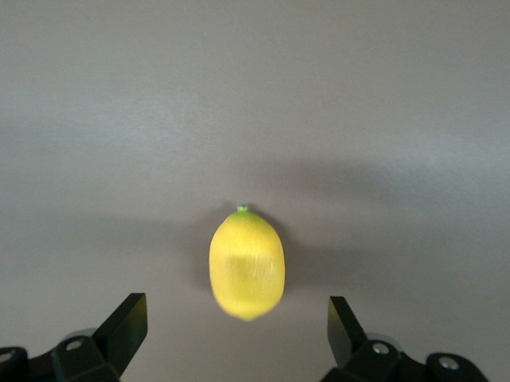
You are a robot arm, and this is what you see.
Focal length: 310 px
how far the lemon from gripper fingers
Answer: approx. 6.9 centimeters
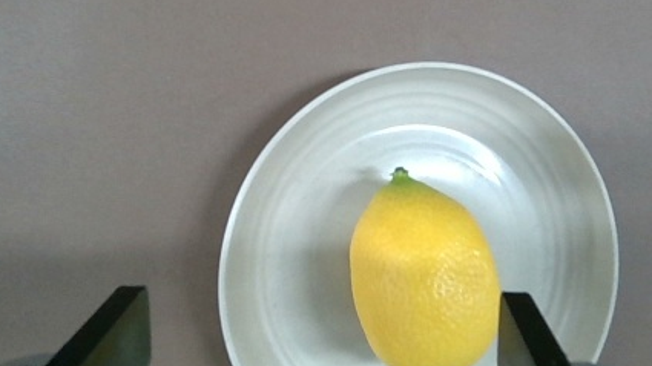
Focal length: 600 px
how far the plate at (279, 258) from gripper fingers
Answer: approx. 11.5 centimeters
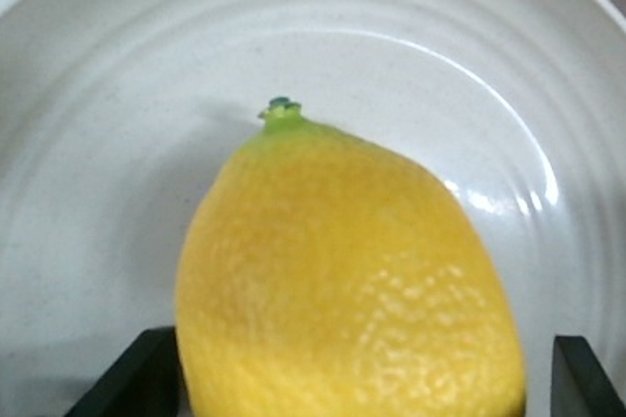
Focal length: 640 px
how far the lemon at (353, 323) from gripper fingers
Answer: approx. 7.1 centimeters
